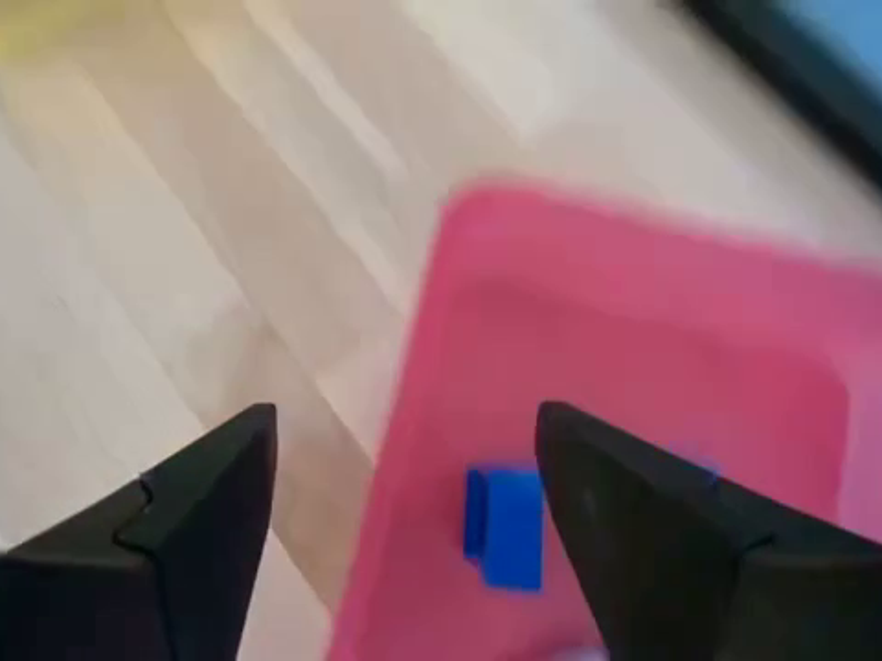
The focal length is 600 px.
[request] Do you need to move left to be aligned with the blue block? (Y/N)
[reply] N
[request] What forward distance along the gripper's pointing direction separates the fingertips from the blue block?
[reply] ~4.8 cm
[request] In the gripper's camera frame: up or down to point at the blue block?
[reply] down
